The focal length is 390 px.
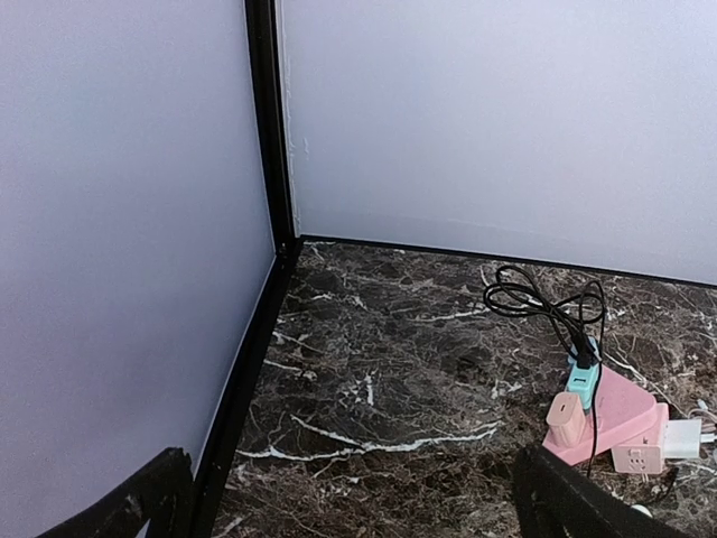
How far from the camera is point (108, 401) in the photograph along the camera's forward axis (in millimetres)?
234

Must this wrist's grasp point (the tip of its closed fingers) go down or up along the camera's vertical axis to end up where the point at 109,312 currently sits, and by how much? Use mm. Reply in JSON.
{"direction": "up", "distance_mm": 24}

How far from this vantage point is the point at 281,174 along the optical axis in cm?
55.0

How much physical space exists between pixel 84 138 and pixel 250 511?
0.351 m

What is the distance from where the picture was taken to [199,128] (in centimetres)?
33.7

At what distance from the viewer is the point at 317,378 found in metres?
0.435

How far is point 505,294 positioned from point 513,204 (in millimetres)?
137

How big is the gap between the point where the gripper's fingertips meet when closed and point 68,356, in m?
0.208

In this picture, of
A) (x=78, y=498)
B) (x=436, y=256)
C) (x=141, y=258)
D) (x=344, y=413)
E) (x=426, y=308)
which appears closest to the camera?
(x=78, y=498)

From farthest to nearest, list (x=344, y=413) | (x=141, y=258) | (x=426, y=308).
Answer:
(x=426, y=308) → (x=344, y=413) → (x=141, y=258)

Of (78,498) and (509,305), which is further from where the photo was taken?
(509,305)

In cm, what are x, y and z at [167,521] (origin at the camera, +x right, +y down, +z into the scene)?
(-4.7, 6.5, 7.7)

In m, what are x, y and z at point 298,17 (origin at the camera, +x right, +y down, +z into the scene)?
(-0.063, -0.316, 0.407)

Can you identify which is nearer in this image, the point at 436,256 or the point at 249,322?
the point at 249,322

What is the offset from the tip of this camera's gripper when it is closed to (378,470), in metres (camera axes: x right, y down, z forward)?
(0.027, 0.148, 0.262)

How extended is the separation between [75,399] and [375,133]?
18.27 inches

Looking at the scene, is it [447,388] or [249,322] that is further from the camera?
[249,322]

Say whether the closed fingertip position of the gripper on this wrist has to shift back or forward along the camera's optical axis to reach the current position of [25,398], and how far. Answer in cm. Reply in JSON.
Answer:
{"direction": "forward", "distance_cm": 6.4}

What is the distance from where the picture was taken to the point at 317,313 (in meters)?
0.505

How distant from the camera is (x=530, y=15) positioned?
0.357 meters

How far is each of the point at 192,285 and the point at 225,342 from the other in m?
0.111

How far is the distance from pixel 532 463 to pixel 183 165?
340mm

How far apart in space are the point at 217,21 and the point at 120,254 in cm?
25.8

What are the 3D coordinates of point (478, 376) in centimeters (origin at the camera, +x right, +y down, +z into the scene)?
(15.7, 12.7, 43.4)

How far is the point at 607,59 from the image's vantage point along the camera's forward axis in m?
0.367

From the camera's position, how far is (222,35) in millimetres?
339

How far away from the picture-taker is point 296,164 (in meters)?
0.558
